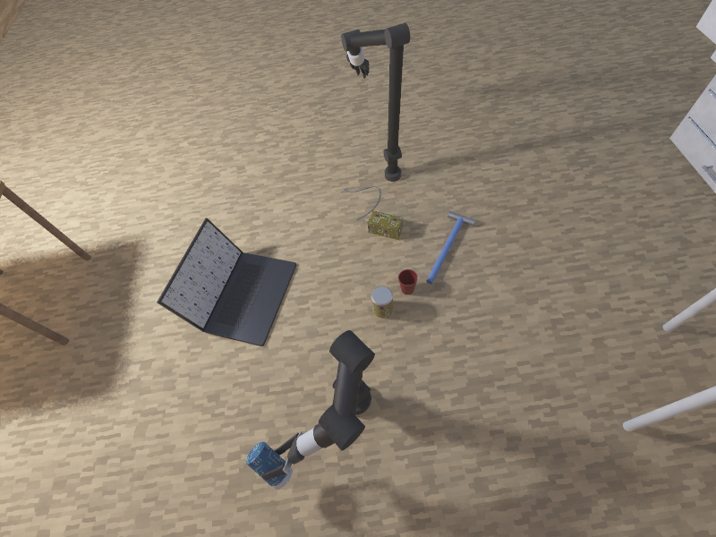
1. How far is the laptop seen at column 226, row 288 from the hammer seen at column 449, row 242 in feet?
2.9
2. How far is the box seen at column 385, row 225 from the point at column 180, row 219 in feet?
3.0
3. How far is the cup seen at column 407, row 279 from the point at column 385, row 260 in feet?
0.4
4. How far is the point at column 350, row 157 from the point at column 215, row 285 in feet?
2.8
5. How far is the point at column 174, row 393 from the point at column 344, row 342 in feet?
2.4
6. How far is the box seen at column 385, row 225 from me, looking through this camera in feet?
5.1
